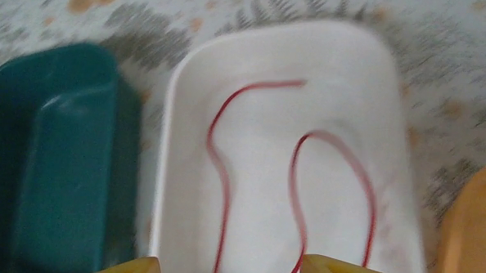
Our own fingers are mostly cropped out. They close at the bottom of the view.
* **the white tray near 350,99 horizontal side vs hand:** right
